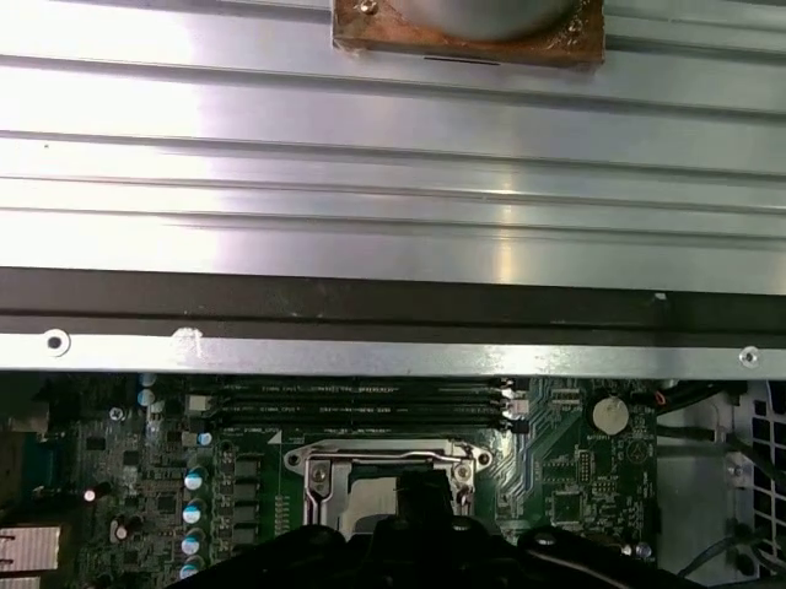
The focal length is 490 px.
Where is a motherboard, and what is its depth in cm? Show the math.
Location: (189, 469)
Edges: (62, 483), (654, 471)
Size in the image = sqrt((654 - 62)**2 + (483 - 471)**2) = 592 px
True size ~ 29.5 cm
Depth = focal length * true size / size in the image = 490 * 29.5 / 592 = 24.4 cm
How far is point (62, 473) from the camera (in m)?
0.22
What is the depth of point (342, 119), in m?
0.27
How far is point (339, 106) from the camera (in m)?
0.27
